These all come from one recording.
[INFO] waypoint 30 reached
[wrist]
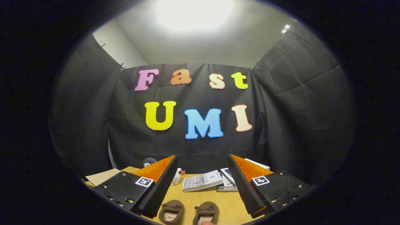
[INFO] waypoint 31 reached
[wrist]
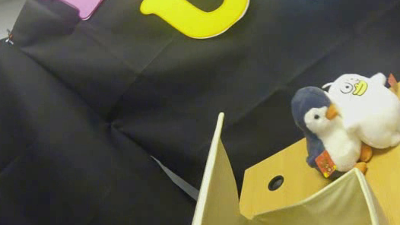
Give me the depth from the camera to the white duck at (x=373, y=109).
Roughly 16 inches.
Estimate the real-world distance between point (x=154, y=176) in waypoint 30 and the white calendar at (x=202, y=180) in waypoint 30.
It's about 21 inches.
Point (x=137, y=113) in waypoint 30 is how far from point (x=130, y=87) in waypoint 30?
About 13 inches.
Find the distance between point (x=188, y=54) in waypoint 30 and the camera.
Around 57 inches.
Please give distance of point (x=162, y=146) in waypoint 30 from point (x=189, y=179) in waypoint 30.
Looks like 15 inches.
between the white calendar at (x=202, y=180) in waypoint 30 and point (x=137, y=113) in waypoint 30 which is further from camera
Point (x=137, y=113) in waypoint 30 lies farther out.
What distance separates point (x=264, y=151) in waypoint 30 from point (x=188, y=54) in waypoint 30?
That's roughly 77 inches.
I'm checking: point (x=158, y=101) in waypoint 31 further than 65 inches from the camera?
No
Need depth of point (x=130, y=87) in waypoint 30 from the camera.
Around 31 inches.
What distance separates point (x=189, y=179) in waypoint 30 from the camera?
20 inches, roughly.
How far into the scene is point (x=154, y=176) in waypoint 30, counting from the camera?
3 inches, roughly.
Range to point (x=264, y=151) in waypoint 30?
Looks like 29 inches.
